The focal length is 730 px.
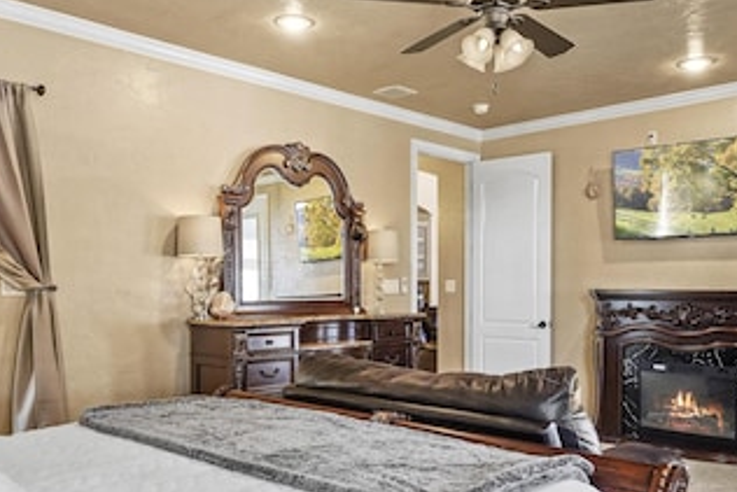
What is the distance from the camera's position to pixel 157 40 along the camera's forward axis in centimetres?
443

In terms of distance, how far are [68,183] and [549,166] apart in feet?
12.6

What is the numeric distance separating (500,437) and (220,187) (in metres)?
3.22

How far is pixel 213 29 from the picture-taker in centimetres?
421

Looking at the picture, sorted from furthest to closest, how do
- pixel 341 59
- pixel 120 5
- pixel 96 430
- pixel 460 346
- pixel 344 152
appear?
pixel 460 346
pixel 344 152
pixel 341 59
pixel 120 5
pixel 96 430

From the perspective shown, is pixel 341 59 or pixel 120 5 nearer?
pixel 120 5

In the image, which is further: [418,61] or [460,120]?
[460,120]

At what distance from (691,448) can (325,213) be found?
10.3 ft

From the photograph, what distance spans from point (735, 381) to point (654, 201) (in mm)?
1486

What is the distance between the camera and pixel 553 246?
20.3ft

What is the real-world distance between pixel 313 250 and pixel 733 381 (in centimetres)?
308

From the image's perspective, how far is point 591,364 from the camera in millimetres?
5849

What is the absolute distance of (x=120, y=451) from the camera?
6.66 ft

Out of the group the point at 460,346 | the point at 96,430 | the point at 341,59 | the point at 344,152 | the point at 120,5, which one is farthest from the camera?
the point at 460,346

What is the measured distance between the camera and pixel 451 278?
6926 millimetres

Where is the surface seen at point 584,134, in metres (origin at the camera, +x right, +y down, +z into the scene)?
(1.81, -0.92, 6.02)

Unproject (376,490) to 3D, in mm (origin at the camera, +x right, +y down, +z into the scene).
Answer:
(19, 508, 1472)

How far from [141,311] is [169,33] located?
5.30 ft

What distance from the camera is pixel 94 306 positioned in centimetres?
418

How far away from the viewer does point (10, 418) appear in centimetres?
382

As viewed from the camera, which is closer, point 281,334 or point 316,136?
point 281,334

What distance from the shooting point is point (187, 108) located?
4.66 metres

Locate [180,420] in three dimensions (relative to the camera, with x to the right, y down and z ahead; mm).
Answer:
(-595, 564, 2327)
